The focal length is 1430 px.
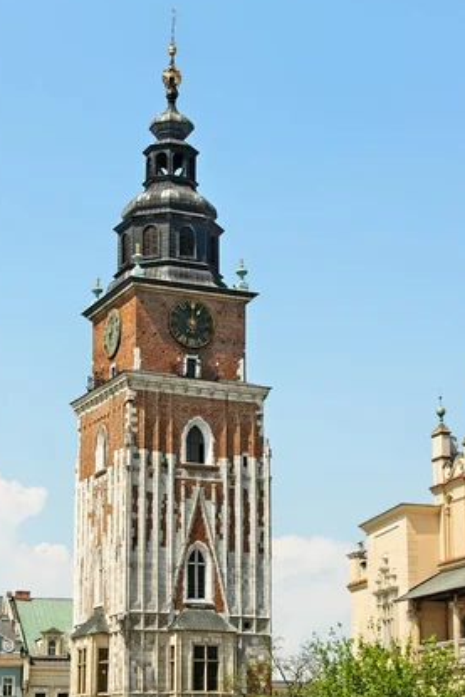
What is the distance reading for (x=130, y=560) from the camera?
60.5 metres

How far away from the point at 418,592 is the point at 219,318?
18.4 metres

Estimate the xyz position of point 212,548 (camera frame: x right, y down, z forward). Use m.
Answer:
(-0.89, 8.81, 62.97)

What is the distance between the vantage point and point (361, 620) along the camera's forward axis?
58417mm

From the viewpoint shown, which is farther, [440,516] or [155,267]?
[155,267]

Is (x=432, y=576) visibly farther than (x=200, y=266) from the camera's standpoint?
No

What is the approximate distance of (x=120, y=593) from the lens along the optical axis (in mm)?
60457

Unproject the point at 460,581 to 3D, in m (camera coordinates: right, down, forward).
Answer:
(7.93, 8.10, 49.73)

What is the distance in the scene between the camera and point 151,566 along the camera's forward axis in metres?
61.1

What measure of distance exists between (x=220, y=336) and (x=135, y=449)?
7191 millimetres

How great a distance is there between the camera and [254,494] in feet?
212

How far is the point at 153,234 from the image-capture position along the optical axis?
66.9 metres

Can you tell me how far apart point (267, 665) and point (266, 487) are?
800 centimetres

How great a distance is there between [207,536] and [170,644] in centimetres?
523

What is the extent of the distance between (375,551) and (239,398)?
10771mm

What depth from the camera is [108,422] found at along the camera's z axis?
212ft

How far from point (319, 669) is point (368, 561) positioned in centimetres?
478

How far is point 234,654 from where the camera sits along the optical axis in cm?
6149

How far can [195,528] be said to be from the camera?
62925 mm

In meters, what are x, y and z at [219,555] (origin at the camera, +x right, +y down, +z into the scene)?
(-0.59, 9.12, 63.09)
